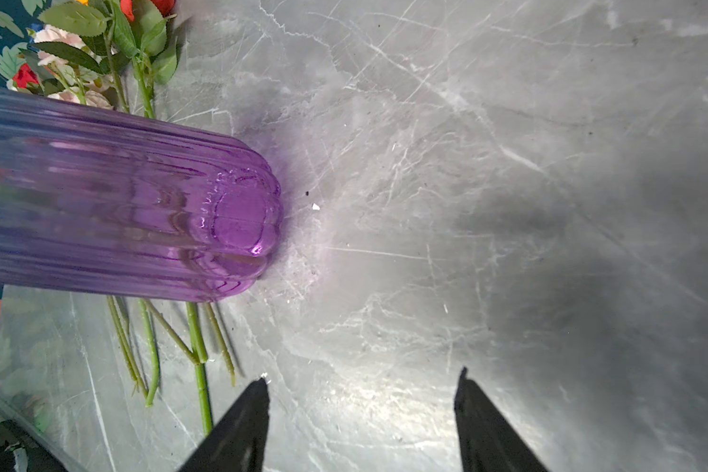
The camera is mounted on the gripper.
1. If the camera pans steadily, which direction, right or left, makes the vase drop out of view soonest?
right
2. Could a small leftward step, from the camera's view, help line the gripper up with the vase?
yes
